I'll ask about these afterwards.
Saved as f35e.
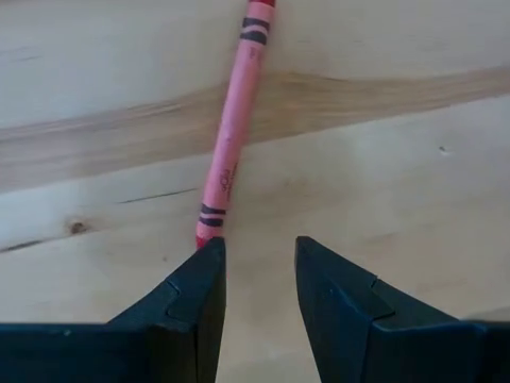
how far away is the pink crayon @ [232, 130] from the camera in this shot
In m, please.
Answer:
About 0.113 meters
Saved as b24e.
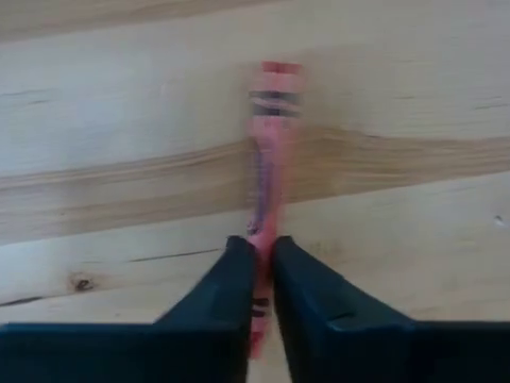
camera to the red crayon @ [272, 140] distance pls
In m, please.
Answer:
About 0.088 meters
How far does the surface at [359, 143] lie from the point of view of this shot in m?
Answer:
About 0.090 meters
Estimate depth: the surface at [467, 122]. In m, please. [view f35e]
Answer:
About 0.128 meters
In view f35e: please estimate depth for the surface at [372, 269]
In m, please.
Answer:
About 0.137 meters
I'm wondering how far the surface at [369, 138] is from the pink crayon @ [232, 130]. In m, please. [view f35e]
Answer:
About 0.050 meters
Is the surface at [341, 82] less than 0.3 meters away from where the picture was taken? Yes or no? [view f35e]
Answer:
Yes
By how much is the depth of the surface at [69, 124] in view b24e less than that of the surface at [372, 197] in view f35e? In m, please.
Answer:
0.046 meters
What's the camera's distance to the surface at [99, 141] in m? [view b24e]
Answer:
About 0.085 meters
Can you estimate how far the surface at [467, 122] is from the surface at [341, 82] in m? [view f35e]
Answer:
About 0.049 meters
